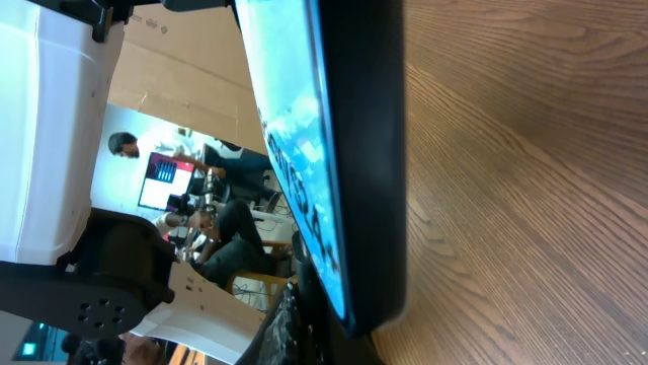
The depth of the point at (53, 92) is 191 mm.
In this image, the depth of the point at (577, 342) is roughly 282 mm.
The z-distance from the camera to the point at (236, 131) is 807 mm.
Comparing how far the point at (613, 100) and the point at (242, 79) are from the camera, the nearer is the point at (613, 100).
